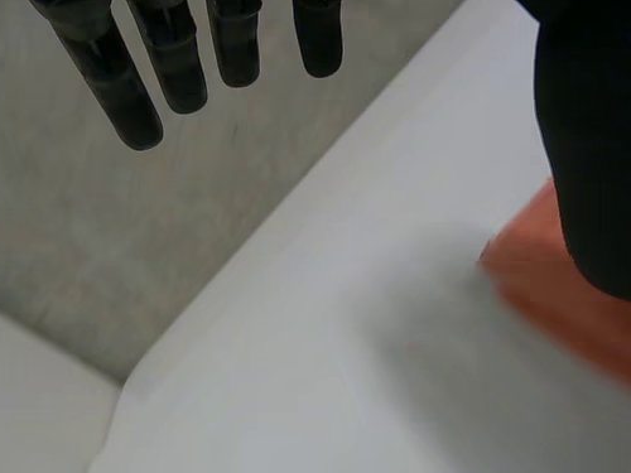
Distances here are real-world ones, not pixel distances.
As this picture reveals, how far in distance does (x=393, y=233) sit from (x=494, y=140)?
9.0 cm

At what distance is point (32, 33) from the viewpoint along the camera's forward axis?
1.841 ft

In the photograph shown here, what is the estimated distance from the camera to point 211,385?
416 millimetres

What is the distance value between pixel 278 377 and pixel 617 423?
220mm

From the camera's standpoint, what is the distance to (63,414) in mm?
563

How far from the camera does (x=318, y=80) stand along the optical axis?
24.94 inches

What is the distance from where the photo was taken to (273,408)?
310mm

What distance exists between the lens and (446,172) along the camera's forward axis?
0.342m

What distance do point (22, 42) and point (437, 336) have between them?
570 millimetres

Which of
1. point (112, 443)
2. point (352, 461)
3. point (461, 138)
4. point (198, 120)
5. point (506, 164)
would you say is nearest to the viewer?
point (352, 461)

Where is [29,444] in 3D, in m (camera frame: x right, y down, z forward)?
(-0.287, 0.210, 0.498)

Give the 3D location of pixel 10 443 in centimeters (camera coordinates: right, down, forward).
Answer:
(-29.8, 20.3, 48.5)

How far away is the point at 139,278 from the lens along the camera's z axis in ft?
2.169

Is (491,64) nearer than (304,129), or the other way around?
(491,64)

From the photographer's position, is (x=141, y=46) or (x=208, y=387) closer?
(x=208, y=387)

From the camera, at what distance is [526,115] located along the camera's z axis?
1.018 feet

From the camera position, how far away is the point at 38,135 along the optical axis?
59.1 centimetres

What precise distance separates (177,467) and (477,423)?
25.5 centimetres

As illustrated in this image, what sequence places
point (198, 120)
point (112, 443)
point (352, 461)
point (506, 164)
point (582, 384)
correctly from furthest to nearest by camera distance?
point (198, 120) > point (112, 443) > point (506, 164) > point (352, 461) > point (582, 384)

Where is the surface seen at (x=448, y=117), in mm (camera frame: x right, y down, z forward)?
(109, -97, 405)

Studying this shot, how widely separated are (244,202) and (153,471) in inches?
14.07

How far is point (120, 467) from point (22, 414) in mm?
149

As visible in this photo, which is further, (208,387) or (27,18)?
(27,18)
